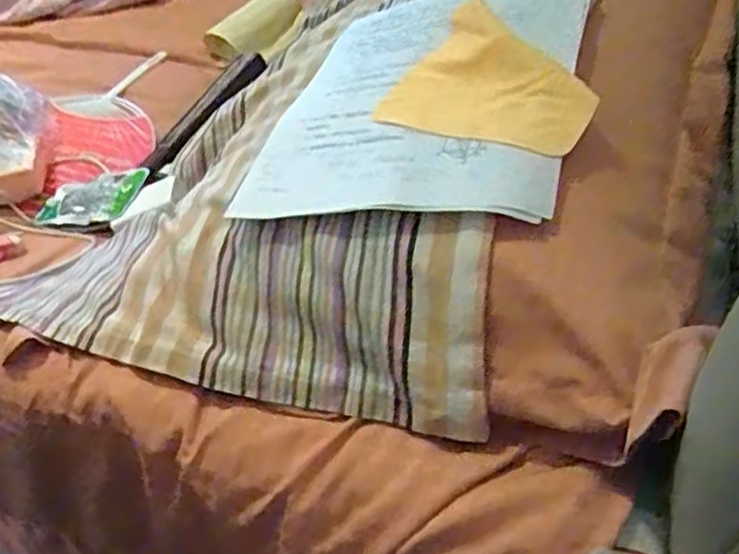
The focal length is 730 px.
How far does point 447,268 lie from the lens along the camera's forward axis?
42.1cm

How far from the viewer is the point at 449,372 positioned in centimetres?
41.8

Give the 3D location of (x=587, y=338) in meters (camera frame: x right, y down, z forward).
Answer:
(0.118, 0.033, 0.399)

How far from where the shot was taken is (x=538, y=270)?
41.6 centimetres

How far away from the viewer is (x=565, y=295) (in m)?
0.41

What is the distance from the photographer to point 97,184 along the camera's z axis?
699 mm

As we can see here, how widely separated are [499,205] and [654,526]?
0.19 metres

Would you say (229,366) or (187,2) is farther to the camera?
(187,2)

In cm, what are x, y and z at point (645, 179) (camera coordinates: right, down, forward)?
(18.1, -6.4, 48.5)

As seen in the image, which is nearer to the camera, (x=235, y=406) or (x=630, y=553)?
(x=630, y=553)

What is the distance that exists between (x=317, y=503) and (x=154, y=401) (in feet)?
0.46

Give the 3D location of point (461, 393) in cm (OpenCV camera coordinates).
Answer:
(5.2, 6.6, 41.4)

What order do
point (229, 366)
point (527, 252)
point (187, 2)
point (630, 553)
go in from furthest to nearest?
point (187, 2) > point (229, 366) > point (527, 252) > point (630, 553)

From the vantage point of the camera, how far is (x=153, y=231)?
22.42 inches

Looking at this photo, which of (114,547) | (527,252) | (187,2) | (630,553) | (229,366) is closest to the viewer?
(630,553)

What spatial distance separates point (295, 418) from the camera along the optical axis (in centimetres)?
45.7

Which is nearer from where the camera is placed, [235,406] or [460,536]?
[460,536]

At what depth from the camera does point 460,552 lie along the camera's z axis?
1.303 ft

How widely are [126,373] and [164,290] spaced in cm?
6.4

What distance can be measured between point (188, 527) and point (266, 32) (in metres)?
0.71

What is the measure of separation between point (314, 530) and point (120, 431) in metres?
0.16

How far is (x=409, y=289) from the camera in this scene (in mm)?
433

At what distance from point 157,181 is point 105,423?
0.26 meters
